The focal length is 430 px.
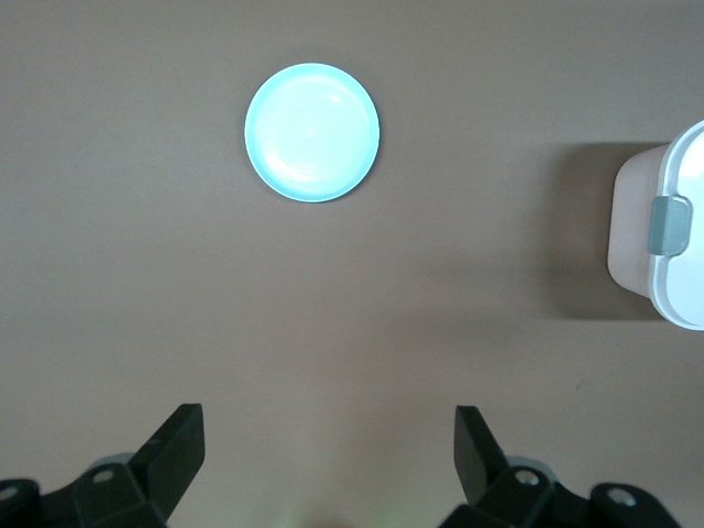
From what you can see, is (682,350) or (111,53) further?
(682,350)

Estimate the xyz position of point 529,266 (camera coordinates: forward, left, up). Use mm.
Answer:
(625, -256, 3)

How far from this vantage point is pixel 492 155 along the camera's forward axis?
60.3 centimetres

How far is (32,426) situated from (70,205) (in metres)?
0.356

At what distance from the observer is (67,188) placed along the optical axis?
61.3 centimetres

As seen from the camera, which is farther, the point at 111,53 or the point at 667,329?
the point at 667,329

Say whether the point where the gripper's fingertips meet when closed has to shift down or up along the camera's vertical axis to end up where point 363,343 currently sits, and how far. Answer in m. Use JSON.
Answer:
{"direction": "down", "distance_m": 0.051}

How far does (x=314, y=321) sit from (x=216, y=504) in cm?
34.5

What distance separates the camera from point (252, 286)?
0.631 meters

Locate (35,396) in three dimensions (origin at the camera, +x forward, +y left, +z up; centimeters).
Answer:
(65.8, 49.8, -19.9)

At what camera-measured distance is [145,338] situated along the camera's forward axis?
0.644 metres

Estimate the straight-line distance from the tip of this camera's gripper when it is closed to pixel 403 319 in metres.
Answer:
0.480

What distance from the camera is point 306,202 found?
0.614 m

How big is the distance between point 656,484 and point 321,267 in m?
0.632

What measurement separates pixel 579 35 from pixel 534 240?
285mm

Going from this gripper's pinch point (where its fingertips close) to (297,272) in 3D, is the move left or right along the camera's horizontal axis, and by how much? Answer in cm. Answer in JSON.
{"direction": "left", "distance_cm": 7.5}

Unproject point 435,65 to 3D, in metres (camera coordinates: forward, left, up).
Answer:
(0.587, -0.110, 0.281)

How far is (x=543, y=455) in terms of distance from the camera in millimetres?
667

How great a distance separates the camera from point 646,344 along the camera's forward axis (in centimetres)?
64.1

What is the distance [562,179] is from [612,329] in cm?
23.9

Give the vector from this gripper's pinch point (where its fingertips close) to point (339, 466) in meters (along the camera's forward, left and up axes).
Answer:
(0.507, 0.015, -0.251)

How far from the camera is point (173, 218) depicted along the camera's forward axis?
2.027 ft

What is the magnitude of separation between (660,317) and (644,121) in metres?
0.288

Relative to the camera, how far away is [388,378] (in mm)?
650
